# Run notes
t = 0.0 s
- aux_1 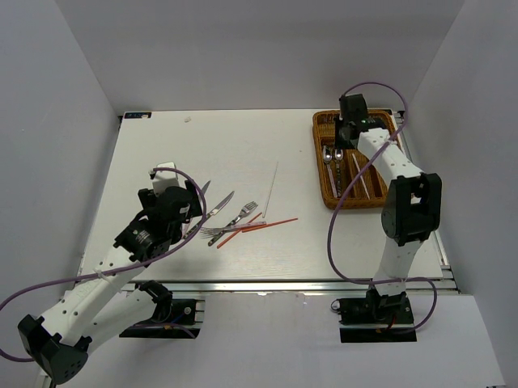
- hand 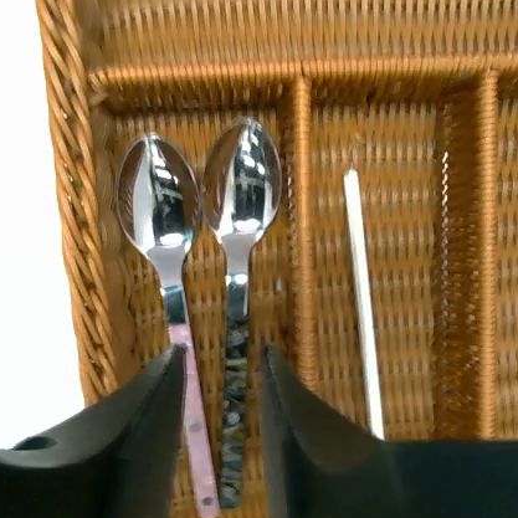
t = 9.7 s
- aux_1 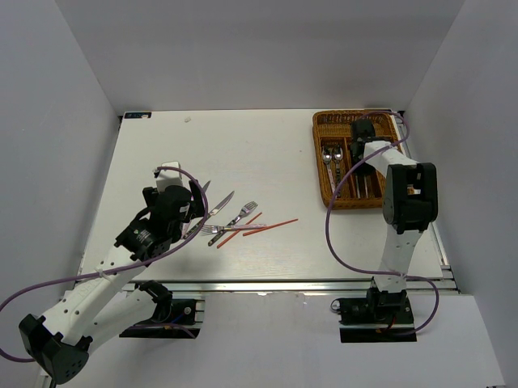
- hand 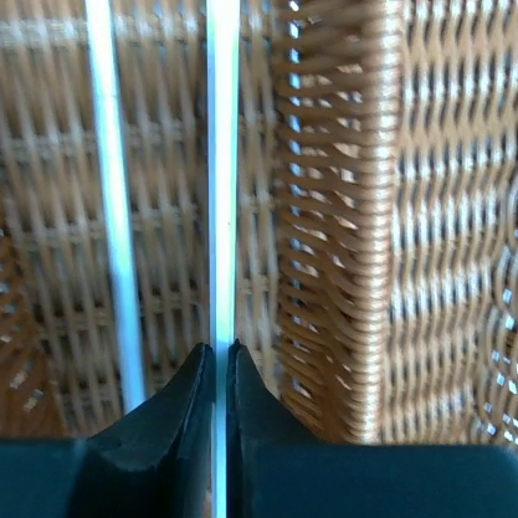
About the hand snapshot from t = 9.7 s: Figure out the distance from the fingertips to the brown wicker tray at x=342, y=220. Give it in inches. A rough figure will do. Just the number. 2
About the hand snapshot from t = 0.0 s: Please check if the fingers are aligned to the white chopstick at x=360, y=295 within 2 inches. no
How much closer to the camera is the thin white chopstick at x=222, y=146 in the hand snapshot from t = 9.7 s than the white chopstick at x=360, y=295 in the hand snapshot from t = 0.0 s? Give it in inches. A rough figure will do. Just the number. 5
